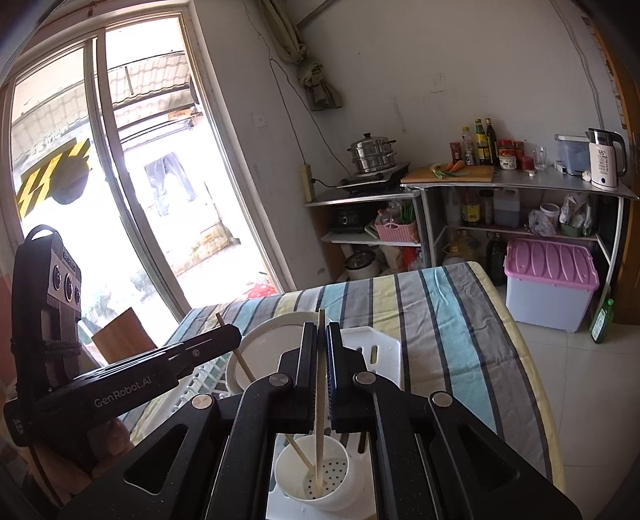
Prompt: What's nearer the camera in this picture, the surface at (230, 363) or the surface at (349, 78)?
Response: The surface at (230, 363).

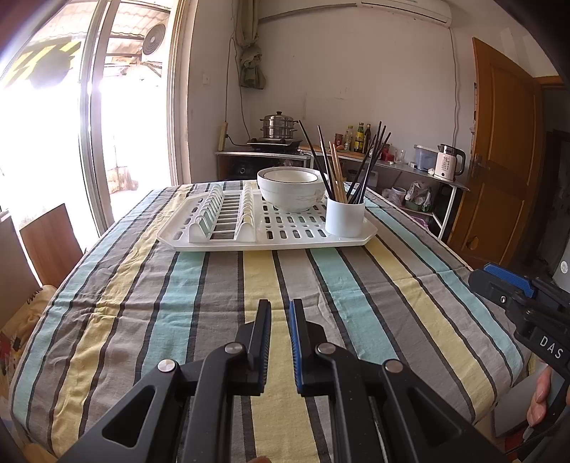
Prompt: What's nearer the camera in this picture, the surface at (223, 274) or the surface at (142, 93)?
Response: The surface at (223, 274).

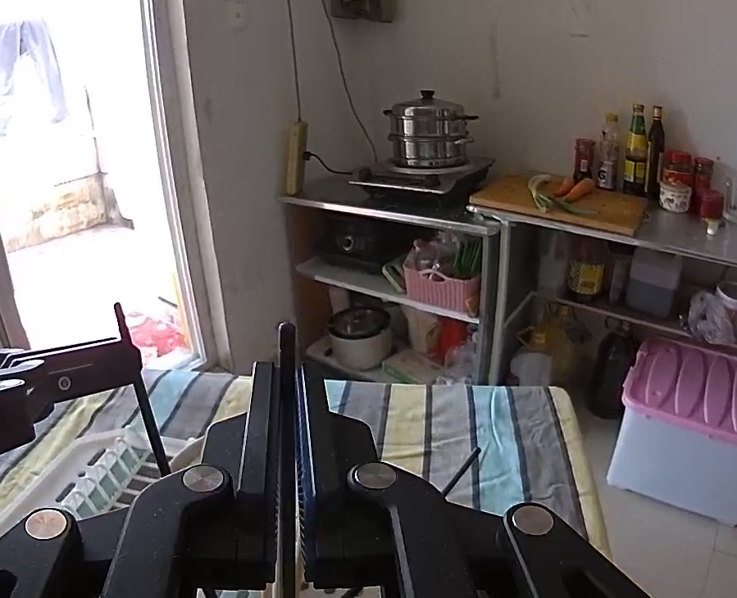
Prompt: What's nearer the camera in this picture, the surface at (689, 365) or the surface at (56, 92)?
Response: The surface at (689, 365).

